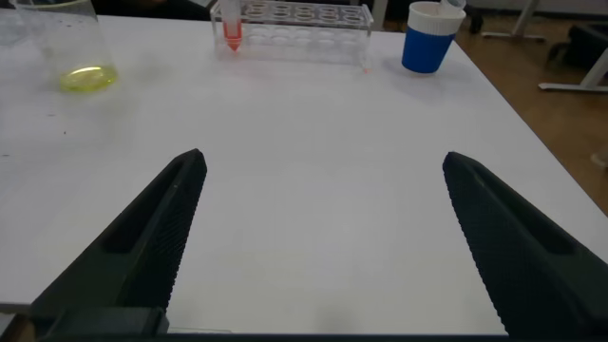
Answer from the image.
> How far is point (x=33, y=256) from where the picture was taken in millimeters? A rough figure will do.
240mm
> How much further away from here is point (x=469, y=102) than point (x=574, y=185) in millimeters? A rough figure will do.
108mm
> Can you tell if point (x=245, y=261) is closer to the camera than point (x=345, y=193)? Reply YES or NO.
YES
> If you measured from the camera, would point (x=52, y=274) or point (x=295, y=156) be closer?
point (x=52, y=274)
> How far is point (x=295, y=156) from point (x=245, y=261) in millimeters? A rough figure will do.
134mm
